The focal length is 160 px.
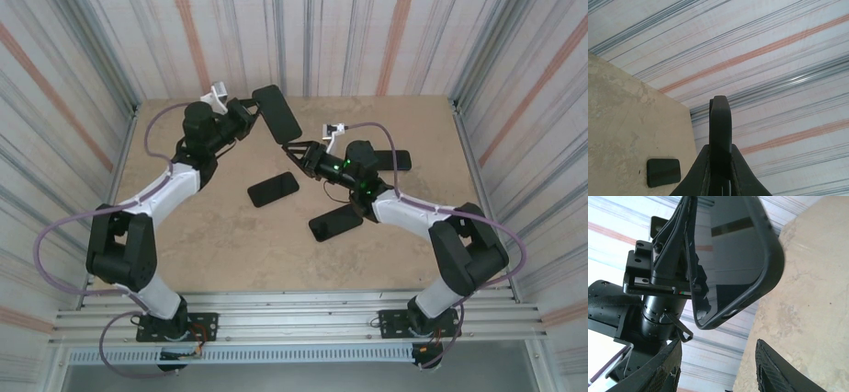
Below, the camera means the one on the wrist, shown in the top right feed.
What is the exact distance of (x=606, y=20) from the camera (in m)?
0.33

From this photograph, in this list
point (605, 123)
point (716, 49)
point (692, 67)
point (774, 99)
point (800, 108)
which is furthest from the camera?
point (774, 99)

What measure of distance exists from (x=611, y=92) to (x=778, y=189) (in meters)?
0.71

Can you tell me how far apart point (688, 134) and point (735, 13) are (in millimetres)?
541

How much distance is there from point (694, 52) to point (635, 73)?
201mm

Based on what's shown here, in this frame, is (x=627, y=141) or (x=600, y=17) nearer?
(x=600, y=17)

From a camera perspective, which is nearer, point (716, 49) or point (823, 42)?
point (716, 49)

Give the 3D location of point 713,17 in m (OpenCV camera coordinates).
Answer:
(-0.008, -0.194, 0.384)

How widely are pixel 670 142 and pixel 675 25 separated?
0.40m

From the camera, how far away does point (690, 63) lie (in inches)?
20.46

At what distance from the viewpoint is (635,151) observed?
1.368 feet

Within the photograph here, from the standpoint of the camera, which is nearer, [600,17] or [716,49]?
[600,17]

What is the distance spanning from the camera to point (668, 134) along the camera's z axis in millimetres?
582

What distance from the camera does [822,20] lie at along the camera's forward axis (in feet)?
1.56

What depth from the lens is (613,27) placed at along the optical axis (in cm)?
34.9

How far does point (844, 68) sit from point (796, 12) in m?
0.49

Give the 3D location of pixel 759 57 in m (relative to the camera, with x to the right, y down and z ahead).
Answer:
(0.156, -0.143, 0.574)

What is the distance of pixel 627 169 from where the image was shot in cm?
37.6

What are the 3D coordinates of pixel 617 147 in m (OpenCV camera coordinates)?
(-0.234, 0.118, 0.369)

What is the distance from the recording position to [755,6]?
385mm

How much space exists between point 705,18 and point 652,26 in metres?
0.13

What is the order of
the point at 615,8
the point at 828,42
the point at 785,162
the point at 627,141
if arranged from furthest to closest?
1. the point at 785,162
2. the point at 828,42
3. the point at 627,141
4. the point at 615,8

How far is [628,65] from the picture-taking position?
1.508ft
